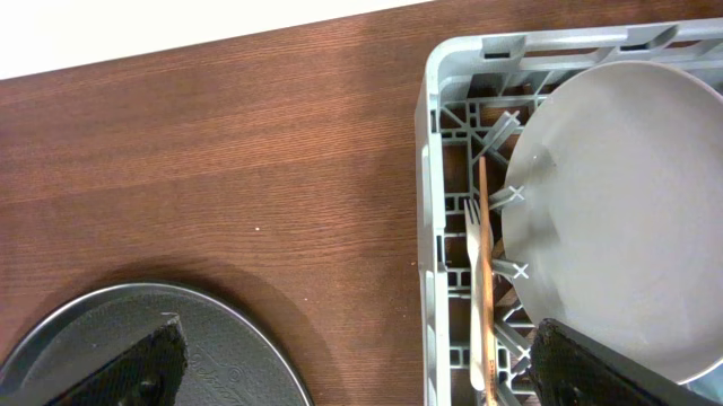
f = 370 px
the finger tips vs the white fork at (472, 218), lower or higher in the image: lower
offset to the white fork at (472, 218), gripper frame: 9.8 cm to the right, 7.5 cm down, 21.4 cm forward
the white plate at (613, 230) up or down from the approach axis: down
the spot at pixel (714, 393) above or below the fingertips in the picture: below
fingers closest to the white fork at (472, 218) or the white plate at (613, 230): the white plate
